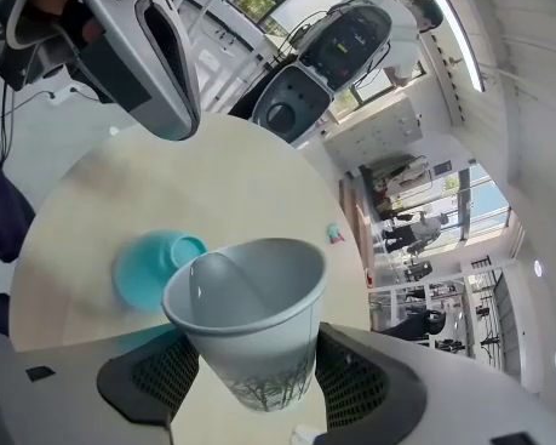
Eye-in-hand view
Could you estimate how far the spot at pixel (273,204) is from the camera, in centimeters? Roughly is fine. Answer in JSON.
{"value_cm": 42}
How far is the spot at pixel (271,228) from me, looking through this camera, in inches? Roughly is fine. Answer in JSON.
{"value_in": 15}
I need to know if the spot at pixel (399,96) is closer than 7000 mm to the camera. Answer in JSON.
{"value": true}
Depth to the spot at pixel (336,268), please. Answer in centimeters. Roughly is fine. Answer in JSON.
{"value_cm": 57}
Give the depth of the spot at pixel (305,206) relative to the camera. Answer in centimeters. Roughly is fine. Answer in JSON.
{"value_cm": 54}
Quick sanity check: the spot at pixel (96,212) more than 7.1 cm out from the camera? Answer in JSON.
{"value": true}
